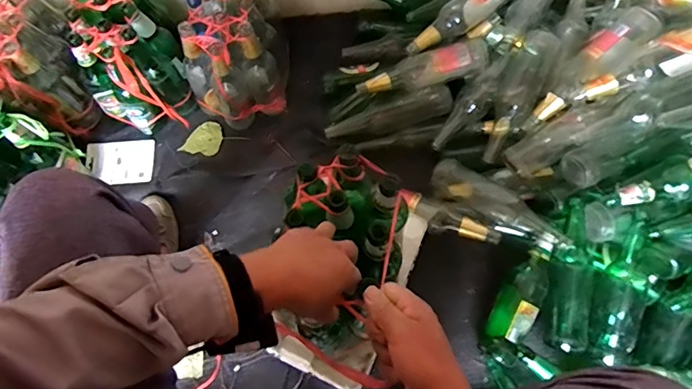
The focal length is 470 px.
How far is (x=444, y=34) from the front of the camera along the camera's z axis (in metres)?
0.950

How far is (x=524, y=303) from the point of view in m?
0.847

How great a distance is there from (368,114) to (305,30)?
1.038 ft

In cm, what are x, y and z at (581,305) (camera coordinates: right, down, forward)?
(39.6, 18.7, 84.4)

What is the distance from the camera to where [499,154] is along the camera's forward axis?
3.087ft

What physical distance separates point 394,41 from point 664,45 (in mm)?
480

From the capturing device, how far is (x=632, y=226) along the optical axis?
83.9 centimetres

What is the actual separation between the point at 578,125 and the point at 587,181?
122 mm

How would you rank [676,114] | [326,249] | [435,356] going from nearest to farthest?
[435,356]
[326,249]
[676,114]

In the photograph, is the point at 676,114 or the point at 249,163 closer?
the point at 676,114

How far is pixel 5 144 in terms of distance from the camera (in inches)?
31.22

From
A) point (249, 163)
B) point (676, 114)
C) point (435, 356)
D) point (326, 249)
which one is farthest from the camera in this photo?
point (249, 163)

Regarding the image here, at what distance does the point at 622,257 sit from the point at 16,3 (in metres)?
1.221

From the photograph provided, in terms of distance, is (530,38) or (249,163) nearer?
(530,38)

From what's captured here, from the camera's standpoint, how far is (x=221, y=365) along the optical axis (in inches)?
34.59

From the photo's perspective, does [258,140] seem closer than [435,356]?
No

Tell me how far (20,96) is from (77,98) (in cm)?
14.4

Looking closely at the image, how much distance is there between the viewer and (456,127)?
955 mm

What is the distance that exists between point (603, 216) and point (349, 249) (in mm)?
544

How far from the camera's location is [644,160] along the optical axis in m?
0.853

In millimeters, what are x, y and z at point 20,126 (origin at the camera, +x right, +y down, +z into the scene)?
(-574, -120, 784)

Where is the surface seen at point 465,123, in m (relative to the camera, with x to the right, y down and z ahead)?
(0.235, -0.143, 0.957)

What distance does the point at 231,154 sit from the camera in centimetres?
103.1
